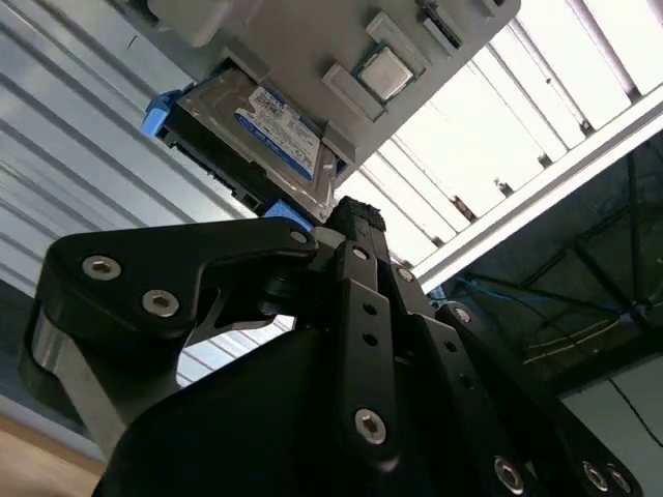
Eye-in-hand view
Question: Please compare the surface at (497, 264) and the surface at (412, 65) and say which is nearer to the camera. Answer in a sentence.
Answer: In the comparison between the surface at (497, 264) and the surface at (412, 65), the closer to the camera is the surface at (412, 65).

Question: Please tell me the depth of the square chip at (385, 70) as seen from the camera. Answer in a sentence.
Answer: The square chip at (385, 70) lies at roughly 31.2 cm from the camera.

Question: Which sits closer to the camera, the surface at (534, 28) or the surface at (185, 301), in this frame? Answer in a sentence.
Answer: Comparing the surface at (534, 28) and the surface at (185, 301), the smaller distance from the camera belongs to the surface at (185, 301).

Question: I'd like to know which is nearer the camera: the surface at (368, 315) or the surface at (622, 259). Answer in a sentence.
Answer: Of the surface at (622, 259) and the surface at (368, 315), the one nearer the lens is the surface at (368, 315).

Question: What is the depth value of the surface at (472, 106)? Answer in a sentence.
Answer: From the viewpoint of this photo, the surface at (472, 106) is 34.0 cm away.

Question: Checking: how far is the square chip at (385, 70) from the surface at (412, 65)? Answer in a sentence.
Answer: Taking depth into account, the square chip at (385, 70) and the surface at (412, 65) are 2.0 cm apart.

